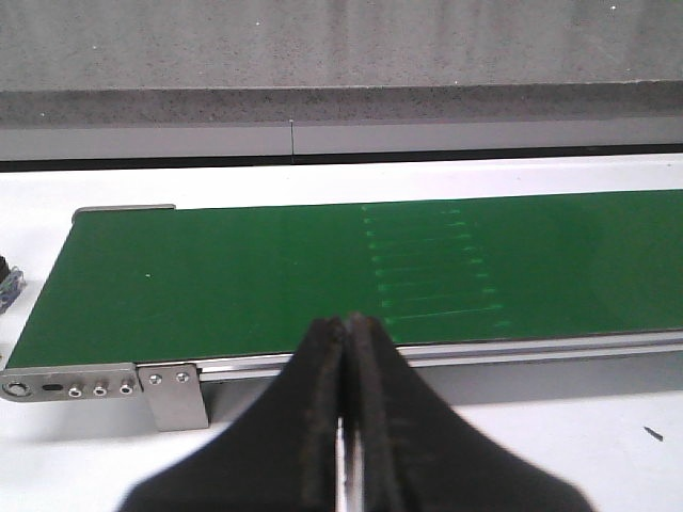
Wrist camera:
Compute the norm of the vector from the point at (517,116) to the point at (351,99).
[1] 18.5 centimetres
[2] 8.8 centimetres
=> [1]
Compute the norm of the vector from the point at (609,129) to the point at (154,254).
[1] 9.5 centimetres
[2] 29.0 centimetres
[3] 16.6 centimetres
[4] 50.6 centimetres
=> [4]
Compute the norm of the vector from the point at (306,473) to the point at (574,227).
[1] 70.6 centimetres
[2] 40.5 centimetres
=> [2]
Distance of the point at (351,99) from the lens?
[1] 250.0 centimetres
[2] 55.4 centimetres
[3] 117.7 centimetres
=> [2]
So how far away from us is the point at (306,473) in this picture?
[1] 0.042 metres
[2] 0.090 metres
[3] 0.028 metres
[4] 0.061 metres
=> [4]
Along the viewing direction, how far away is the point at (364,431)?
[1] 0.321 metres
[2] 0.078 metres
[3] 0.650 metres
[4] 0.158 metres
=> [2]
